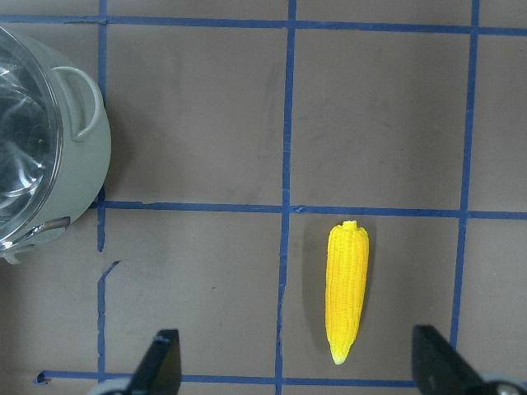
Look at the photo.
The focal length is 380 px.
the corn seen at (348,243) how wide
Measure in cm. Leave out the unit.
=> 4.8
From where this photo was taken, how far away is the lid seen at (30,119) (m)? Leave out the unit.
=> 0.448
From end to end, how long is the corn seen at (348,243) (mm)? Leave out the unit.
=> 188
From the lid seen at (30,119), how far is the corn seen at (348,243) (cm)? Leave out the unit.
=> 40.6
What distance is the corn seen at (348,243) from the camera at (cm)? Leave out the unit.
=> 46.4
